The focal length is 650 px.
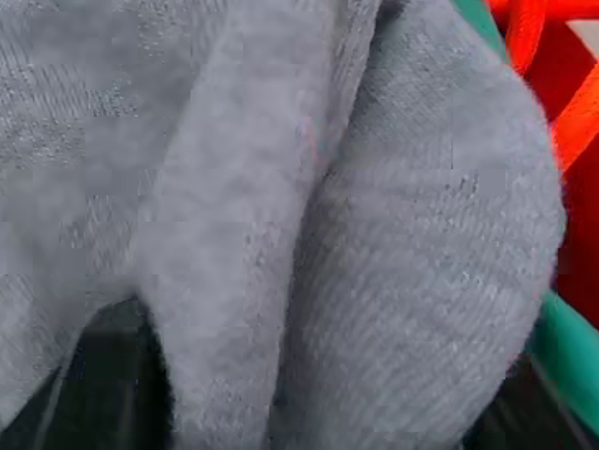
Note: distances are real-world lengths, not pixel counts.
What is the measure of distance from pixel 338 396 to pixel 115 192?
0.142ft

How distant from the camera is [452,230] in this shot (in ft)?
0.243

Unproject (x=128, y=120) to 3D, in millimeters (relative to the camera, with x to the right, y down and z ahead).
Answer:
(-26, -16, 94)

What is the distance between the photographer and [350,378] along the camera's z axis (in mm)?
73

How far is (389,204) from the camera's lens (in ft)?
0.258

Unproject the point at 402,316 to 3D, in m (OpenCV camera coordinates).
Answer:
(0.011, 0.010, 0.072)

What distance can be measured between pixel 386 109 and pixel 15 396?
0.200 feet

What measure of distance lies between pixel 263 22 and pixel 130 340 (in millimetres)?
41

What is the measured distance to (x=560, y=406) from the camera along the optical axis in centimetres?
6.7

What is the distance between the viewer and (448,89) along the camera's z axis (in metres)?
0.083

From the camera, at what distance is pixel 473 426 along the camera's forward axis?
66 millimetres

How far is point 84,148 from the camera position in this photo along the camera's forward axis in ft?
0.304

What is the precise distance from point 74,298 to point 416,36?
5.8cm

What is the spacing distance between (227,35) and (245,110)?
0.45 inches

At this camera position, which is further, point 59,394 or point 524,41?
point 524,41

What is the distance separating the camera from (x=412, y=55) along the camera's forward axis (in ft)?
0.282

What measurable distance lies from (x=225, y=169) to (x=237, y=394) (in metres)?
0.025

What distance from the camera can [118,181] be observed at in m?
0.092

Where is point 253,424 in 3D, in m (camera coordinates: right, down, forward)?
(-0.005, 0.022, 0.069)

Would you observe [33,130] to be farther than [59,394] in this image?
Yes
